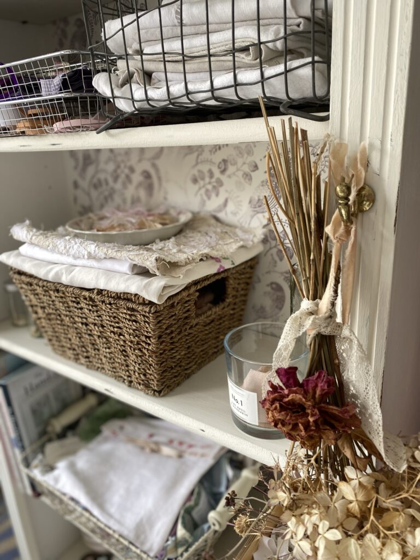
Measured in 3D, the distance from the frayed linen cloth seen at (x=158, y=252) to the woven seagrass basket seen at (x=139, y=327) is 9 cm.
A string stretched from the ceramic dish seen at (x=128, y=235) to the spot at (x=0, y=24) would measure 37 cm.
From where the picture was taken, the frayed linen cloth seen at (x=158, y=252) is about 71 cm away.
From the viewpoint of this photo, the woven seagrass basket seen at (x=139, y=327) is 69 cm away.
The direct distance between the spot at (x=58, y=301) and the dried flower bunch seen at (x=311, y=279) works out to 36 cm.
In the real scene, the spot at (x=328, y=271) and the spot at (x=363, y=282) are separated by 3 cm, point to point.
